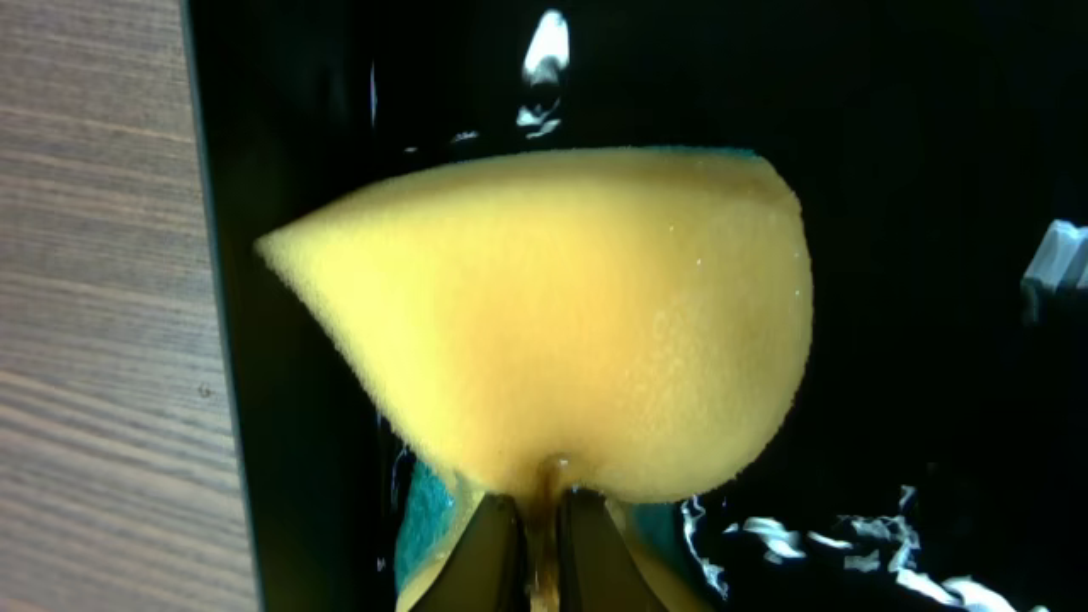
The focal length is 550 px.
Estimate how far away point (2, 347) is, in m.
0.129
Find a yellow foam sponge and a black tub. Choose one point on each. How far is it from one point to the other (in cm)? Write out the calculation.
Yellow foam sponge: at (561, 323), depth ≈ 7.9 cm
Black tub: at (935, 255), depth ≈ 9.3 cm
Gap across the image ≈ 6.5 cm
Depth gap = 9.3 - 7.9 = 1.4 cm
Total distance = sqrt(gap across the image^2 + depth gap^2) = sqrt(6.5^2 + 1.4^2) = 6.6 cm
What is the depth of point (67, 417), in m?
0.134
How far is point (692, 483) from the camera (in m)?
0.086
